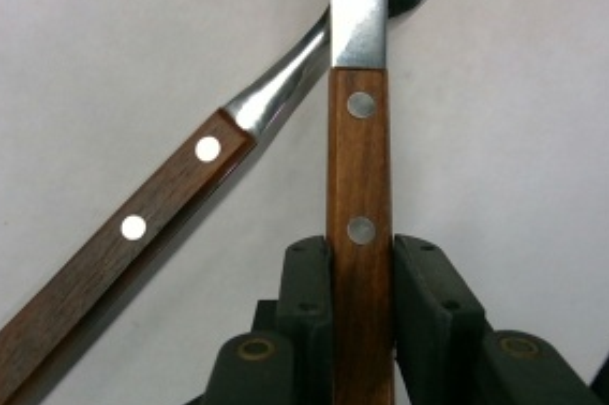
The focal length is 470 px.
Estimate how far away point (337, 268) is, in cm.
8.9
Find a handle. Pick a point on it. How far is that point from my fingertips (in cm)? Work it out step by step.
Where the fingertips would meet: at (360, 273), depth ≈ 11.4 cm
Handle: at (114, 256), depth ≈ 11.6 cm
Ahead = object depth − fingertip depth = 11.6 − 11.4 = 0.2 cm
Right of the fingertips ≈ -6.1 cm
Down from the fingertips ≈ -0.4 cm
Straight-line distance = √(ahead² + right² + down²) = √(0.2² + (-6.1)² + (-0.4)²) = 6.1 cm
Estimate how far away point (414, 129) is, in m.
0.128
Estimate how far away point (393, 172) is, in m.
0.127
